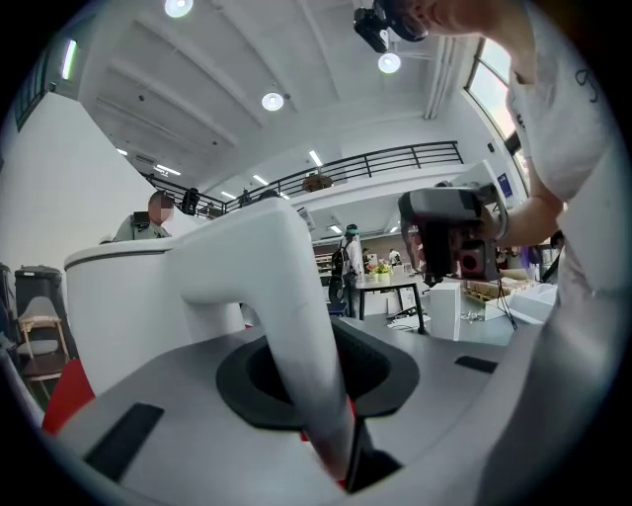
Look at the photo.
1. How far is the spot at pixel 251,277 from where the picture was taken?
Somewhere near 0.072 metres.
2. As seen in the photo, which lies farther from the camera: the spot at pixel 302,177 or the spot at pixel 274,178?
The spot at pixel 274,178 is farther.
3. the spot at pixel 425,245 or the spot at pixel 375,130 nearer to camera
Closer: the spot at pixel 425,245
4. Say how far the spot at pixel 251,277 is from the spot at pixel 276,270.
About 0.015 metres apart.
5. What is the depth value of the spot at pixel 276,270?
Somewhere near 0.070 metres.
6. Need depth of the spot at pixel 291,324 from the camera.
Estimated at 0.070 metres.
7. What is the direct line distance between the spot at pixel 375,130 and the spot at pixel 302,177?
It comes to 2.617 metres.
